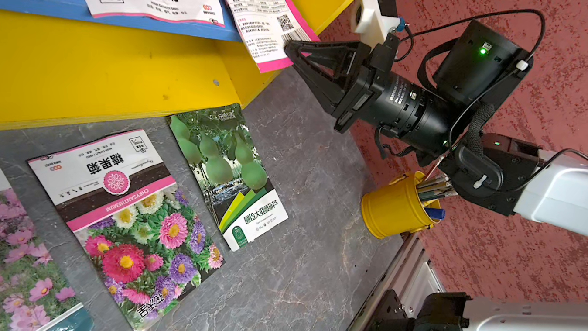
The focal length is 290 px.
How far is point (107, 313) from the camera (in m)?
0.258
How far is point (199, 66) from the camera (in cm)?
40.7
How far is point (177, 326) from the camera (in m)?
0.292
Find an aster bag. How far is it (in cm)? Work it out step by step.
Position in the image: (117, 197)
Edges: (83, 144), (181, 299)
Span in pixels = sqrt((181 - 83)**2 + (299 - 144)**2) = 183 px
Real span ~ 17.2 cm
Depth = focal length * real span / span in pixels = 290 * 17.2 / 183 = 27.3 cm
